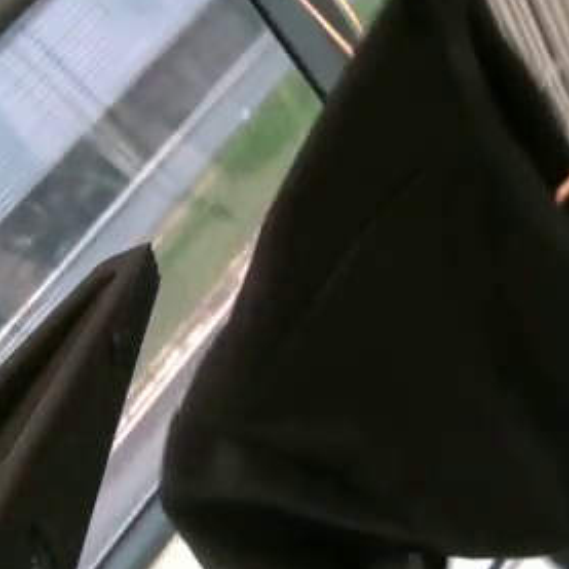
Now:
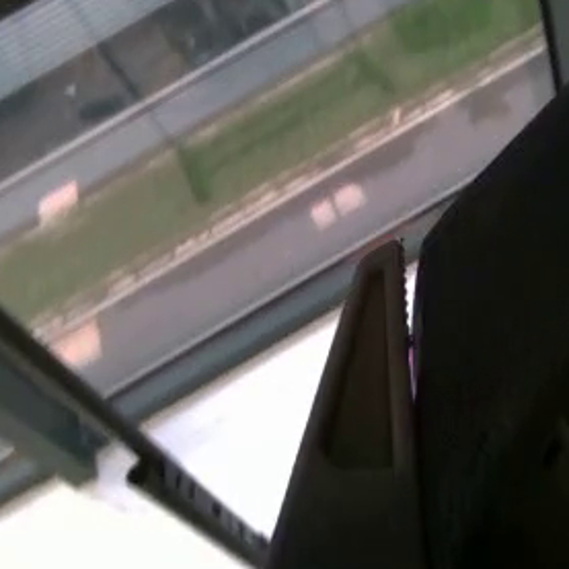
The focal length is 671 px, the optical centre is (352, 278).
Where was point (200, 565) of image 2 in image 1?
out of view
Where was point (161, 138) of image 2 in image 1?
hidden
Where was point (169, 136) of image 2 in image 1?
hidden
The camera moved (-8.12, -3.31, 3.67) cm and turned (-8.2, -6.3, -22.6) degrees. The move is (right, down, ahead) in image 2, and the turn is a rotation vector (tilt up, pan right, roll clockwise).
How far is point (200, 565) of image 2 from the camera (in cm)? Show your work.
Match in image 1: out of view, so can't triangulate
Estimated depth ≈ 136.8 cm
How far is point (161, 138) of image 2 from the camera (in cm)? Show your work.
Match in image 1: hidden, so can't triangulate
Estimated depth ≈ 131.5 cm
